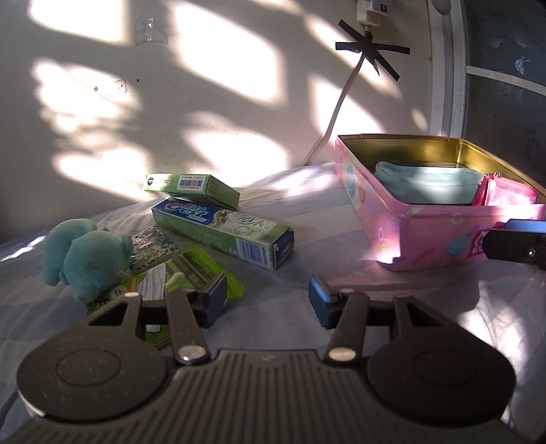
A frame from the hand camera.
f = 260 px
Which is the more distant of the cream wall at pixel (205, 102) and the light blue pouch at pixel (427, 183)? the cream wall
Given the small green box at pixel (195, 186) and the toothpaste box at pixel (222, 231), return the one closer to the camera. the toothpaste box
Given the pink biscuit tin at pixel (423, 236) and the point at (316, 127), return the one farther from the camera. the point at (316, 127)
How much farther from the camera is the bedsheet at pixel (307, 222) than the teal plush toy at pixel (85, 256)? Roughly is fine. 13 cm
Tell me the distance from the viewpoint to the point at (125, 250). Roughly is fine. 22 cm
